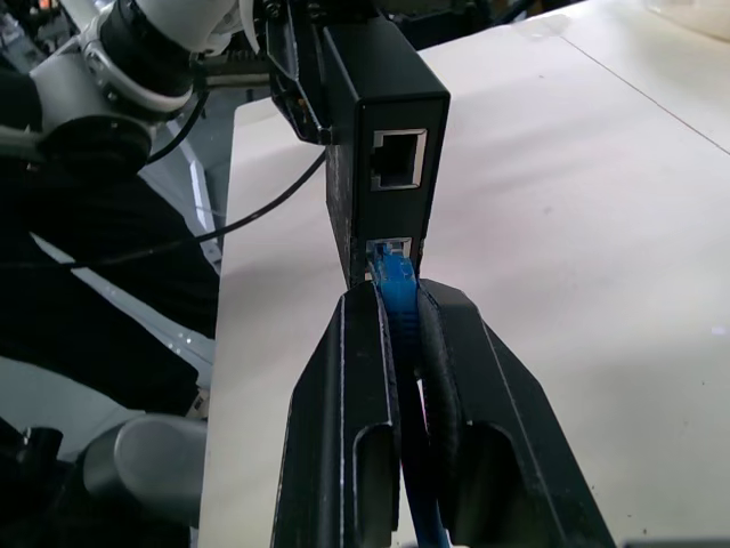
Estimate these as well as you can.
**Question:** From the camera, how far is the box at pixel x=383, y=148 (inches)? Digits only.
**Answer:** 3.7

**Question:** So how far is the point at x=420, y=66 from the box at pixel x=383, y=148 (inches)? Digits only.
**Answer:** 0.8

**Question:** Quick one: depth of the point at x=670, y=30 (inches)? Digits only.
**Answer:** 16.8

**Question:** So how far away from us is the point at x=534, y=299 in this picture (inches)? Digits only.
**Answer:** 10.4

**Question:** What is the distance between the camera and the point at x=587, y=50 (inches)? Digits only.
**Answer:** 17.5

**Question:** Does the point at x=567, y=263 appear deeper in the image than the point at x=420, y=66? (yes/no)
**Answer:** Yes

